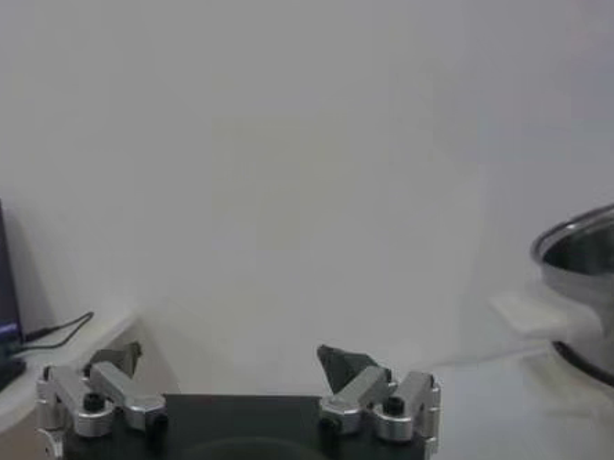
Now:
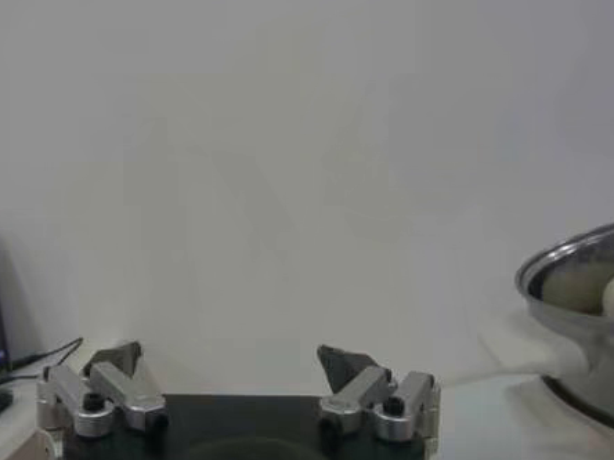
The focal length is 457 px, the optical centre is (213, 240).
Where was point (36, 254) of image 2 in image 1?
[49, 228]
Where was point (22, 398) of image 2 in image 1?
[35, 367]
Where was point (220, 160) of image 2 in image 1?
[233, 135]
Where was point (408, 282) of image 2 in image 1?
[420, 260]
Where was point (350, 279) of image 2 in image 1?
[362, 256]
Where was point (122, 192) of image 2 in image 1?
[134, 167]
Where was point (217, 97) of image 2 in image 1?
[231, 71]
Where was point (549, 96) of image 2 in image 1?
[571, 70]
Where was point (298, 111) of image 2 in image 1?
[312, 85]
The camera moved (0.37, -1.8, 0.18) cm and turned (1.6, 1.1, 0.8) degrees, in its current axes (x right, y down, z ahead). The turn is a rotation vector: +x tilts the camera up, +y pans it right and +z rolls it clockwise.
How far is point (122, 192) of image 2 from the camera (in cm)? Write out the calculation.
In image 1: (134, 167)
Lens distortion: small
With the camera's turn undone = (134, 167) rotated by (-1.6, -1.1, -0.8) degrees = (124, 181)
Shift in y = 181 - 192 = -11 px
Pixels from centre = 181 - 240 = -59 px
Depth = (focal length * move down - pixels from centre * move ahead) / shift = (457 * (-1.8) - (-59) * 0.18) / (-11) = (-822.6 - (-10.62)) / (-11) = -811.98 / (-11) = 73.8 cm
